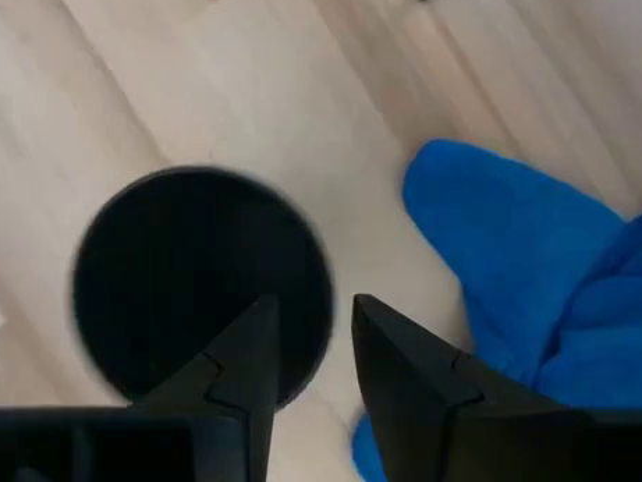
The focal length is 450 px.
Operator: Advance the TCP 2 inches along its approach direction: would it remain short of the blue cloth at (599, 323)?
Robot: Yes
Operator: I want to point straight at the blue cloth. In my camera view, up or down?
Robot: Down
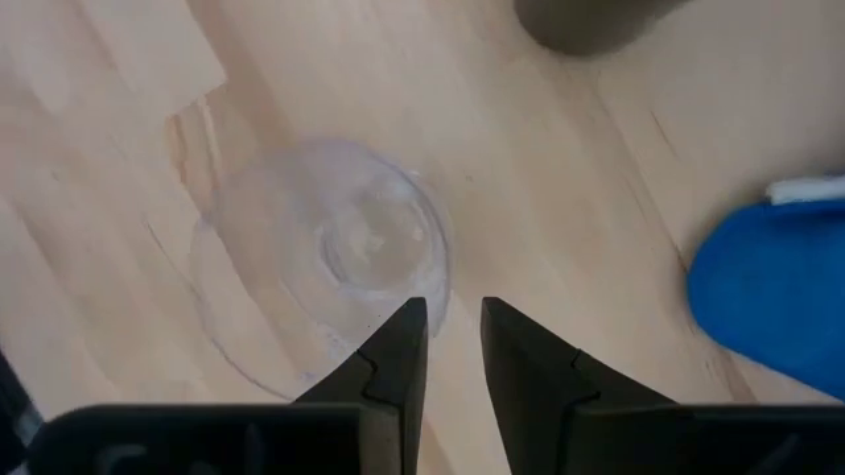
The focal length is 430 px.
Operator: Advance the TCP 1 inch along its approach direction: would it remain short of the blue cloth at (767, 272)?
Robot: Yes
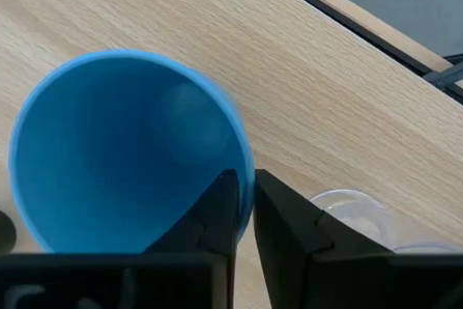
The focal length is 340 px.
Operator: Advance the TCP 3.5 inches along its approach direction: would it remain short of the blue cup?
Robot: No
